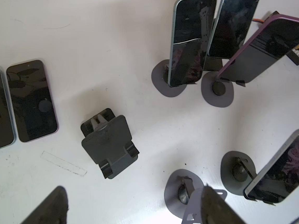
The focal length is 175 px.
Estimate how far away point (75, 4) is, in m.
0.420
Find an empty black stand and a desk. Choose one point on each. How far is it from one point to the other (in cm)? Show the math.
Empty black stand: pixel (108, 142), depth: about 26.1 cm
Desk: pixel (74, 48), depth: about 39.2 cm
Gap in the image plane: about 19.0 cm
Depth gap = 39.2 - 26.1 = 13.1 cm
Total distance = sqrt(gap in the image plane^2 + depth gap^2) = sqrt(19.0^2 + 13.1^2) = 23.1 cm
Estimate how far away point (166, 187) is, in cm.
34.6
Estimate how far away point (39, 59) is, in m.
0.375
